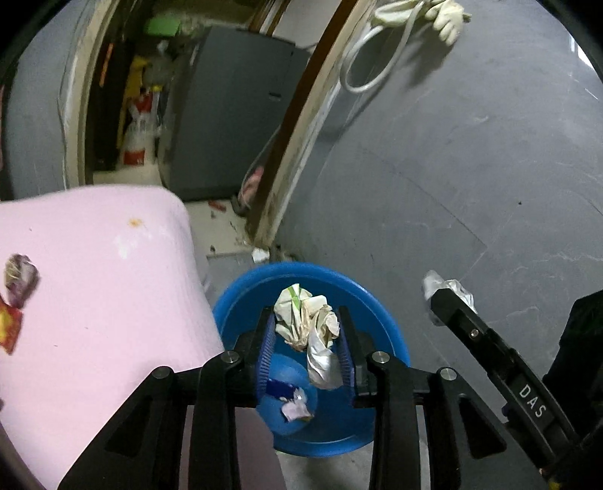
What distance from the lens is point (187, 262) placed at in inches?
7.10

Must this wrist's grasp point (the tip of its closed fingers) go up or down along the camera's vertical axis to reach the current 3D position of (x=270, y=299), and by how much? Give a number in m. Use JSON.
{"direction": "down", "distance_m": 0.036}

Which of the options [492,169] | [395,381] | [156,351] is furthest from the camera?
[492,169]

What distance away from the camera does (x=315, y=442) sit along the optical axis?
0.181 meters

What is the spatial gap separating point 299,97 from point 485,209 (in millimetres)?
676

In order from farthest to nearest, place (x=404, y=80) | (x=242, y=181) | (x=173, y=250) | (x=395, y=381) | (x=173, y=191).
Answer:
(x=242, y=181), (x=173, y=191), (x=404, y=80), (x=173, y=250), (x=395, y=381)

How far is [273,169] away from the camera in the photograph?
827 mm

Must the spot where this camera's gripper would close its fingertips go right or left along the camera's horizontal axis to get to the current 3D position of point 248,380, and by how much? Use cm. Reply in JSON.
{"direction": "left", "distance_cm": 1.9}

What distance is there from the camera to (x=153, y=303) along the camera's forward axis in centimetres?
12.9

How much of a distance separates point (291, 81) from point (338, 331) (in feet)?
3.704

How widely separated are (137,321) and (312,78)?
81.5 cm

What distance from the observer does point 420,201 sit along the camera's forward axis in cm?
56.1

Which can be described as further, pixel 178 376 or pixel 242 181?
pixel 242 181

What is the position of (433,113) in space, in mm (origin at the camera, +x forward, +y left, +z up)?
(472, -359, 388)

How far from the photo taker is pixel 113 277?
0.125 meters

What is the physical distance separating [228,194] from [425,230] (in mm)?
958

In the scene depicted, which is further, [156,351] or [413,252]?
[413,252]

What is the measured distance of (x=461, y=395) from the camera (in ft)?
0.172

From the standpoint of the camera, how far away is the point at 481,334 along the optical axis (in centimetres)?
9.5

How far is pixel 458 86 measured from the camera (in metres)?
0.388

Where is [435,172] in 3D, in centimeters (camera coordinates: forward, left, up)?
(51.3, -34.9, 21.7)

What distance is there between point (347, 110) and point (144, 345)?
83.2cm

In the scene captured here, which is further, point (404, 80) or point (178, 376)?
point (404, 80)

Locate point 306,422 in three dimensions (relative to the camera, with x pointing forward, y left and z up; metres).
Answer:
(0.377, -0.006, -0.337)

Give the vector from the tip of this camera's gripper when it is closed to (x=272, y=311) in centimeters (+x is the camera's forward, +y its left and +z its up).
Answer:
(-0.9, 1.6, 0.4)

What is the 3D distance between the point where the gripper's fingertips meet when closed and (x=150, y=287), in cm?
10.8

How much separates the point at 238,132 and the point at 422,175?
0.793 meters
